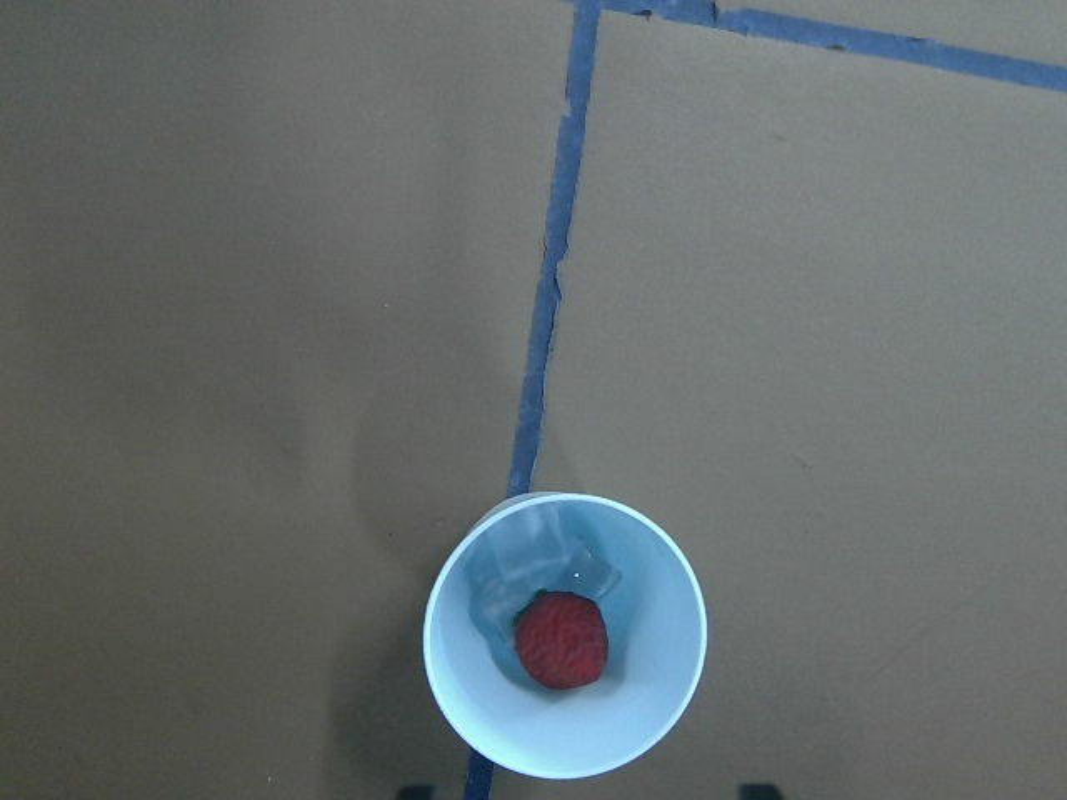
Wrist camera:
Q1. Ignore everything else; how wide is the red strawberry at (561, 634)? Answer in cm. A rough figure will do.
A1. 3cm

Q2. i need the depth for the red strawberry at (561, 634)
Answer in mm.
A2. Depth: 263mm.

